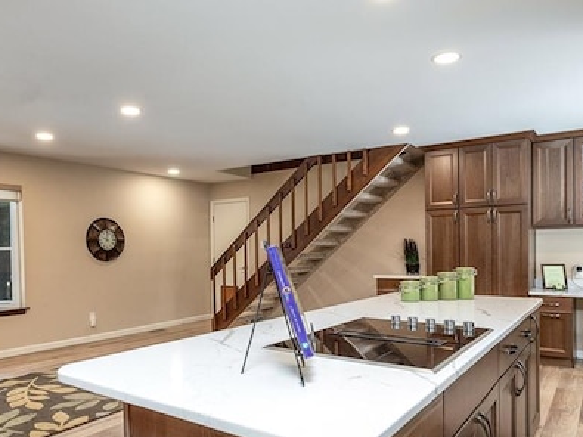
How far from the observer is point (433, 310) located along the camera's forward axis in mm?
2574

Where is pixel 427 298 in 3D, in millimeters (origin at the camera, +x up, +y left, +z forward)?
(-512, -846, 2985)

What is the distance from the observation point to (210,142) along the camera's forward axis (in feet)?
16.7

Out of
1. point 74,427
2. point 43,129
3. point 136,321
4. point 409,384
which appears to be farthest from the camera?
point 136,321

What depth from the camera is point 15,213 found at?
5.26 metres

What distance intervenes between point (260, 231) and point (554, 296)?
12.4ft

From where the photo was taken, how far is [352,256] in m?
6.65

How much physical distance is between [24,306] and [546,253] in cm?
592

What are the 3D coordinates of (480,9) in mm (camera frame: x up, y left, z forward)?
(1001, -906, 2431)

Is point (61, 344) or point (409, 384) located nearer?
point (409, 384)

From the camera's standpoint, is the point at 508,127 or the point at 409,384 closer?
the point at 409,384

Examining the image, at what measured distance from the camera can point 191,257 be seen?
758cm

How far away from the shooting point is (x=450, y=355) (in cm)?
151

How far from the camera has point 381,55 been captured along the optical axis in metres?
2.94

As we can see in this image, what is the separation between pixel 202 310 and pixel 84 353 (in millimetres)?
2727

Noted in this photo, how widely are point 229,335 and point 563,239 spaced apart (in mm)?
4608

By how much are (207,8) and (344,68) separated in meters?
1.11

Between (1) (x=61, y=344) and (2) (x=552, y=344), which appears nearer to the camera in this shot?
(2) (x=552, y=344)

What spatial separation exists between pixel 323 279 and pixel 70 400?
4.04 meters

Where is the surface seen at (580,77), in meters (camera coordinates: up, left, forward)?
(0.95, -1.96, 3.44)

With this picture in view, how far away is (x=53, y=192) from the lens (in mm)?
5640

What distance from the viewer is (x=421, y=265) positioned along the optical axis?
19.8ft

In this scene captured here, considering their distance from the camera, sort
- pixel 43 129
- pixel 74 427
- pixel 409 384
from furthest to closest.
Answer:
pixel 43 129
pixel 74 427
pixel 409 384
